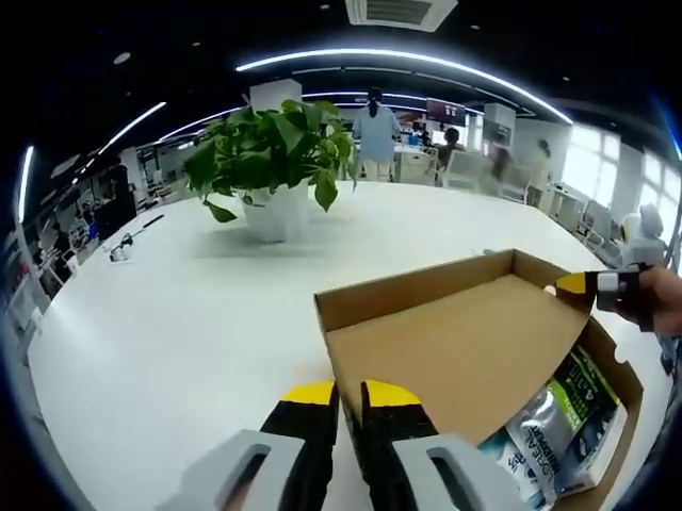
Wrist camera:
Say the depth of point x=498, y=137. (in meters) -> 2.215 meters
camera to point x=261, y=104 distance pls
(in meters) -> 3.545 meters
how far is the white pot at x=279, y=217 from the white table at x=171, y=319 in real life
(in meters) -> 0.282 meters
